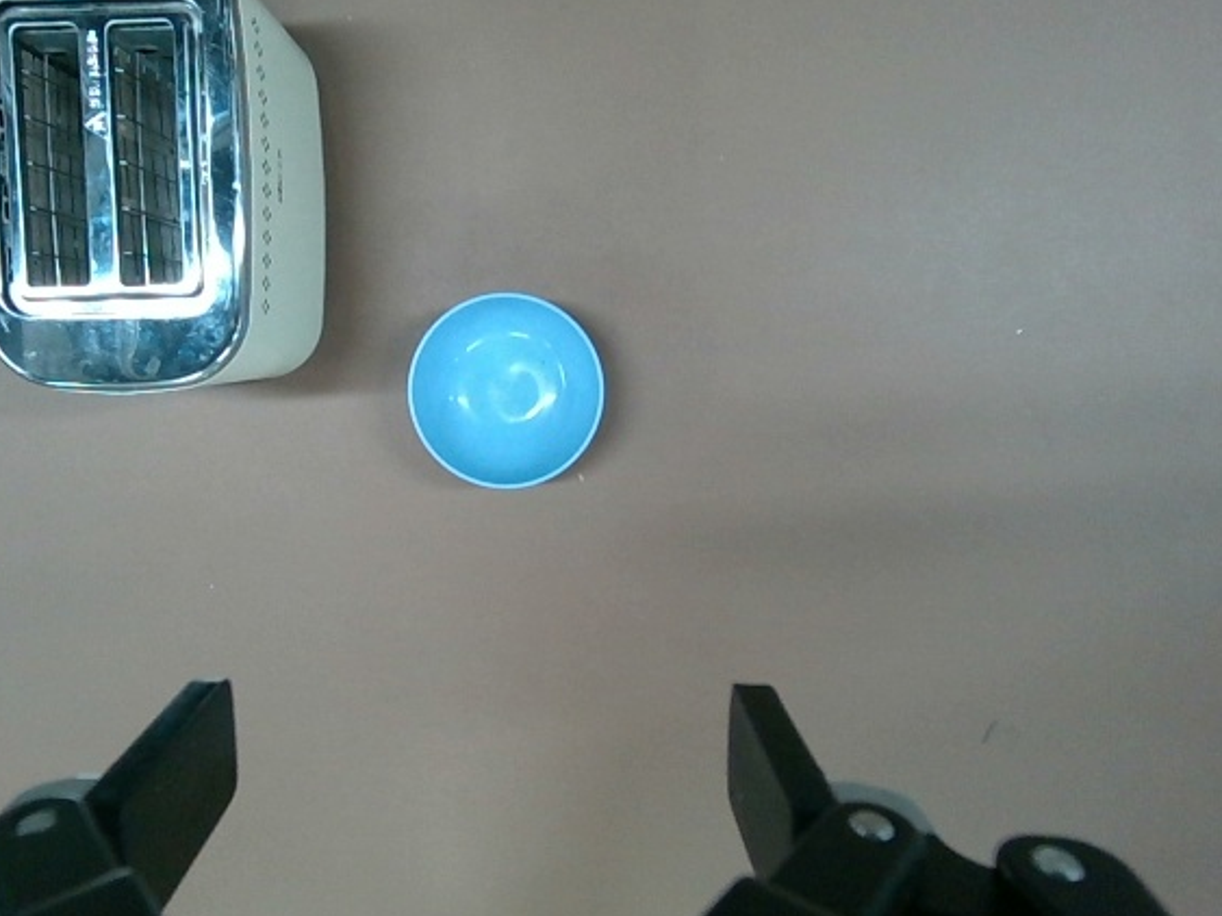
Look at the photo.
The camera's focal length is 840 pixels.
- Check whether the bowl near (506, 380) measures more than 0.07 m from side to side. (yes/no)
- Yes.
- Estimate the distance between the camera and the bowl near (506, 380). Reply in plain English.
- About 0.617 m from the camera.
